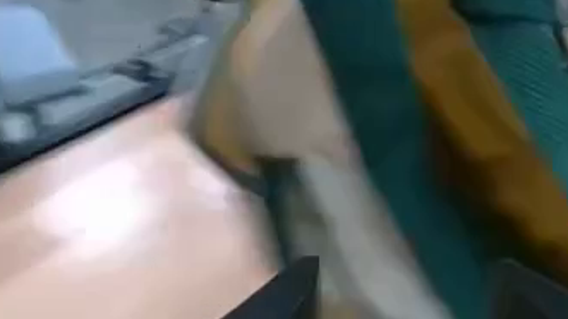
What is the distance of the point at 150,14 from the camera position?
3129mm

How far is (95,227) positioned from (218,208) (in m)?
0.072

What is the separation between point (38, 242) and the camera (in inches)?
13.10

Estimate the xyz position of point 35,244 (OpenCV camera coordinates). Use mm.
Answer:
(-139, 49, 332)

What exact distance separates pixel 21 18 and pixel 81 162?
49.5 cm

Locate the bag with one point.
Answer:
(429,141)

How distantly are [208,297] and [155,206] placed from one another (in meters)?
0.089

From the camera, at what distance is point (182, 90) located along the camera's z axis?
49.6 cm

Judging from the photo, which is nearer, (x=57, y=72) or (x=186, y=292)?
(x=186, y=292)

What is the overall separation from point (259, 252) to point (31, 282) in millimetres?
119

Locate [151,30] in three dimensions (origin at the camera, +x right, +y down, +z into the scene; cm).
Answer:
(-64.3, -64.1, 291.1)

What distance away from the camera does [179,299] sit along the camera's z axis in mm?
289

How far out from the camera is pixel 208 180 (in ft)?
1.244

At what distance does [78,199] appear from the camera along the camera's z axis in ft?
1.204

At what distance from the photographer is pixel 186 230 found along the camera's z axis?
0.336 meters

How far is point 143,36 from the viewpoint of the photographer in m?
2.833
